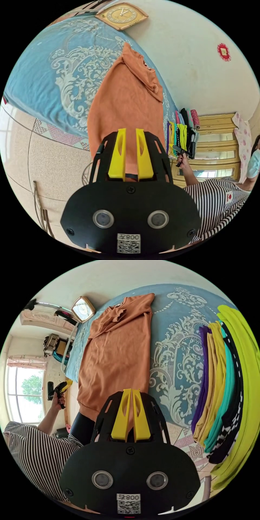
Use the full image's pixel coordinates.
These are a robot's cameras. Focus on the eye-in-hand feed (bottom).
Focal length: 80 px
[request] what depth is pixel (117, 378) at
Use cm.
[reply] ~31.4 cm.
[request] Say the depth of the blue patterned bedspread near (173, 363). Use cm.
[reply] ~21.7 cm.
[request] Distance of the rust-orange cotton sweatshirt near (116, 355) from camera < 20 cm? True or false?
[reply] False.
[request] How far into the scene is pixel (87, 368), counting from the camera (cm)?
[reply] ~48.8 cm.
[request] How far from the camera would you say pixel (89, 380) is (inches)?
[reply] ~17.3 in.
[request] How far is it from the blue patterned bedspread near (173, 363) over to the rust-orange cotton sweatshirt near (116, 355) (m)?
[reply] ~0.257 m.
